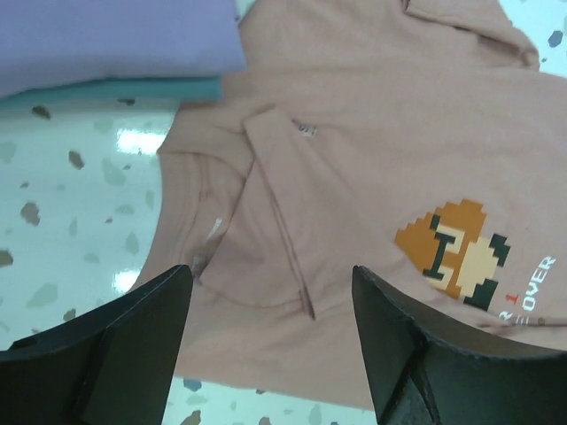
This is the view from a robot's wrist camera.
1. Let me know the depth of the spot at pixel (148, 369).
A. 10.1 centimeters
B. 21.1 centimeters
A. 10.1 centimeters
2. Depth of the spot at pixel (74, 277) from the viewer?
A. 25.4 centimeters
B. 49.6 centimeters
A. 25.4 centimeters
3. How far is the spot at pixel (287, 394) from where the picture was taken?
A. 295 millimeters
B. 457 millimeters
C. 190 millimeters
A. 295 millimeters
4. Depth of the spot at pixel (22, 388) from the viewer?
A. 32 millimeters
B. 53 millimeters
B. 53 millimeters
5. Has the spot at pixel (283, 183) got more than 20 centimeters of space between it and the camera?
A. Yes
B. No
A. Yes
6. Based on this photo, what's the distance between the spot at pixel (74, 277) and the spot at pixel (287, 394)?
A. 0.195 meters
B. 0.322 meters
A. 0.195 meters
